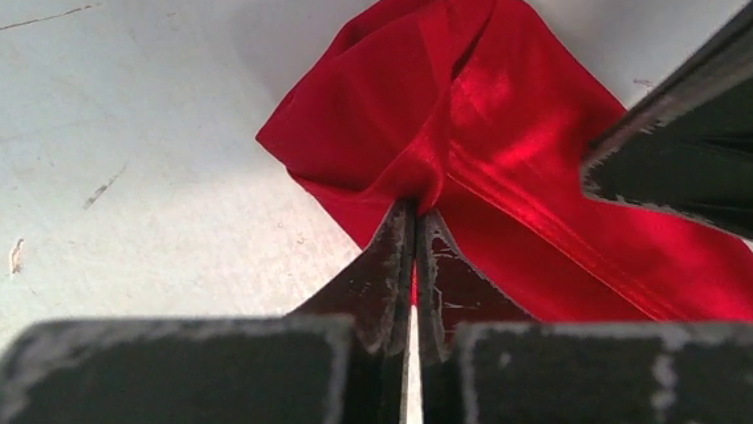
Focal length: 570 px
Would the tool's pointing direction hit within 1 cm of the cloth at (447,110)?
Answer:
No.
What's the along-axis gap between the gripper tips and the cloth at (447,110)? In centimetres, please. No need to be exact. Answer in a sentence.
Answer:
In the gripper's forward direction, the gap from the tips to the cloth at (447,110) measures 2 cm.
